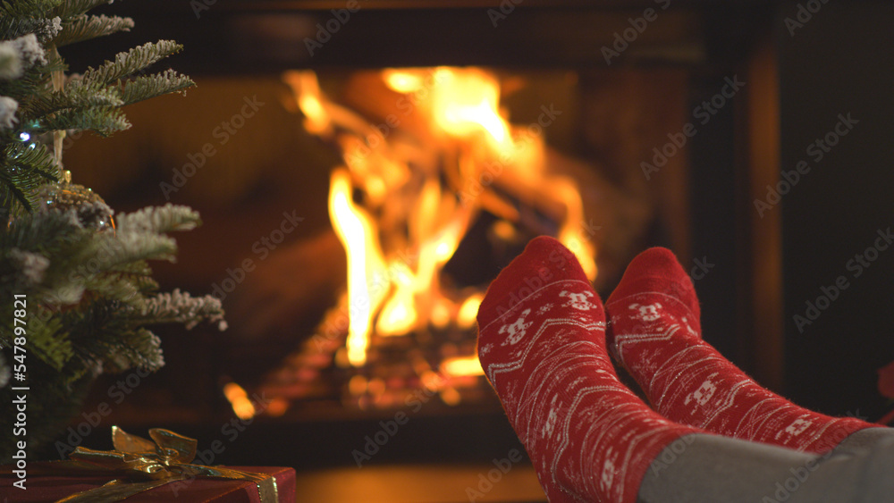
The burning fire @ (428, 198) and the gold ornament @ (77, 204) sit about 66.8 cm from each other.
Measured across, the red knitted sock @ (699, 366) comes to 7.9 cm.
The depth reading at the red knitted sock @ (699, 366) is 81.3 cm.
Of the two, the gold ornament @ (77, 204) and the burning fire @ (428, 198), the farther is the burning fire.
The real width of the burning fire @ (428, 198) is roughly 36.3 cm.
